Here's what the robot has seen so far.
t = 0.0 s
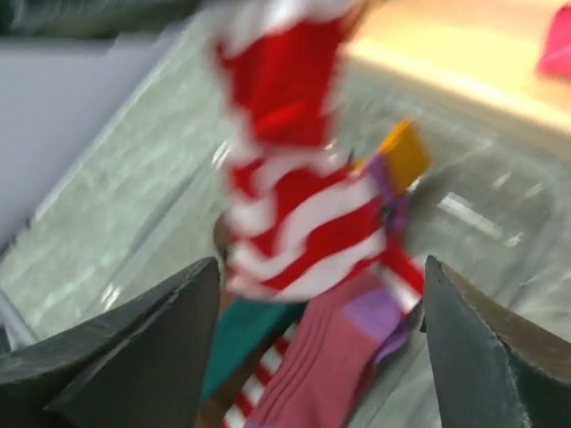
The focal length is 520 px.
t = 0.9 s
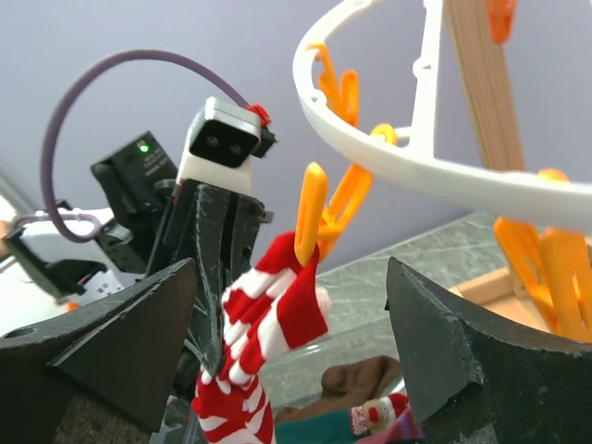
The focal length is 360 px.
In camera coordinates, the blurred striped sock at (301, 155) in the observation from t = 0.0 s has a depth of 7in.
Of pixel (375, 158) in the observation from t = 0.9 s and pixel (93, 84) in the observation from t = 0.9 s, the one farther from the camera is pixel (93, 84) in the observation from t = 0.9 s.
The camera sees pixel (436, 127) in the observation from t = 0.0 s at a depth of 20in.
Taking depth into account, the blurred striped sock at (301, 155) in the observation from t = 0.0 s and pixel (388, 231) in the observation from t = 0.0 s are 12in apart.
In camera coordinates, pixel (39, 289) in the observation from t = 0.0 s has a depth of 27in.
